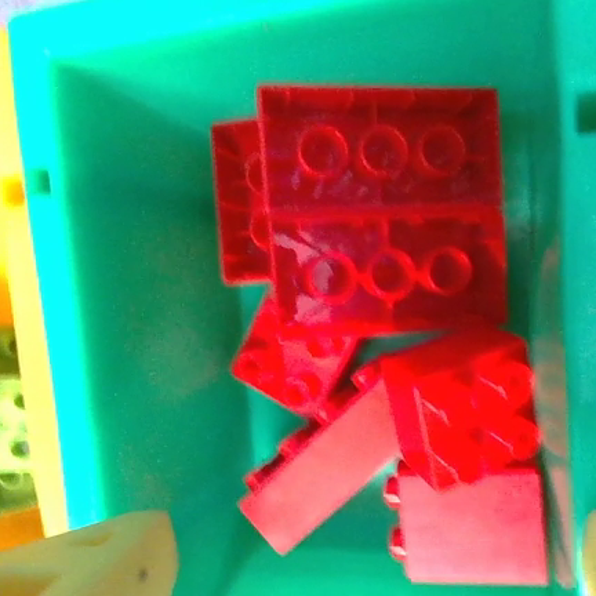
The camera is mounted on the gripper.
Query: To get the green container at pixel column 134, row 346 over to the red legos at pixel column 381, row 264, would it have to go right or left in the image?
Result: Right
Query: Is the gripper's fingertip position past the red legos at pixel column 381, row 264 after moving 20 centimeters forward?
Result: Yes
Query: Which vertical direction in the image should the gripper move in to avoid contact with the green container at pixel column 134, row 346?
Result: Down
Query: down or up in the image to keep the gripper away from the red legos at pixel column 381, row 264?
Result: Down
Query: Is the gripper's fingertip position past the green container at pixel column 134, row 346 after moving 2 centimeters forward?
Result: No
